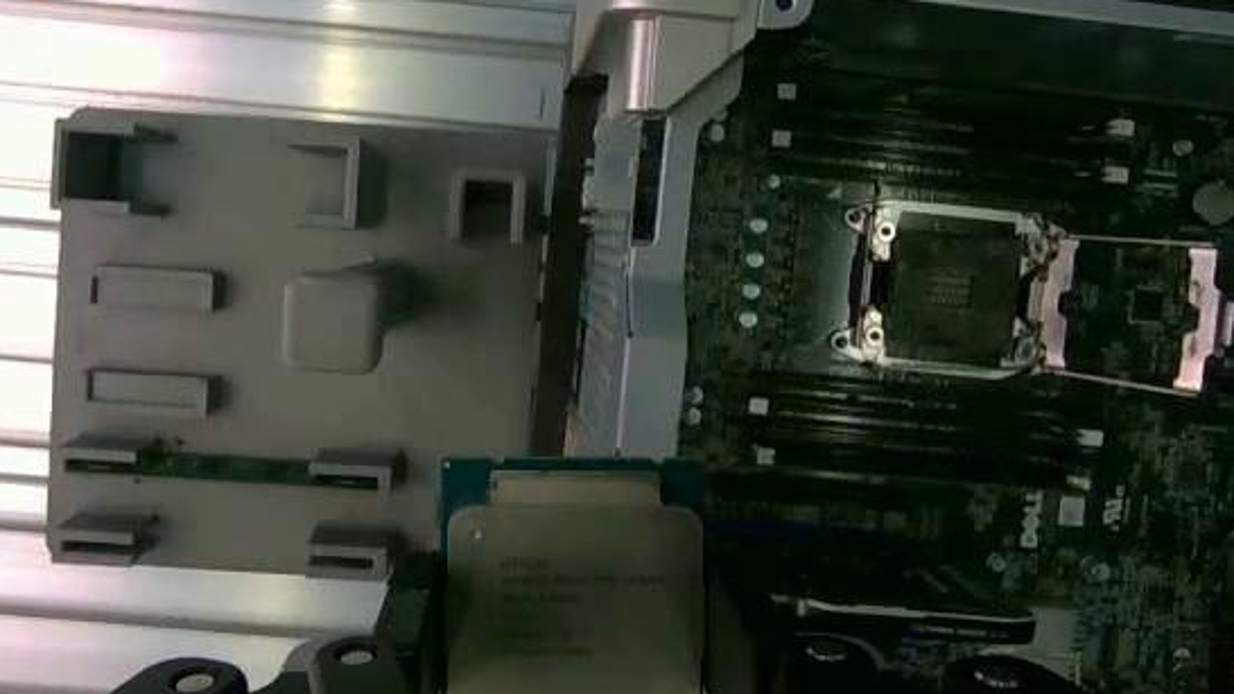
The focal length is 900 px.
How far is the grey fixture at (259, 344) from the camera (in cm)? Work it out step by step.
Actual span ≈ 21.7 cm
Opposite edges: (55, 338), (536, 353)
Span in the image = √((536 − 55)² + (353 − 338)²) = 481 px
Distance = focal length × actual span ÷ span in the image = 900 × 21.7 ÷ 481 = 40.6 cm
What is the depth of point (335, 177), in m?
0.403
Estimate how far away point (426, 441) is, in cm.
40.8
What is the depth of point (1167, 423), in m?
0.406
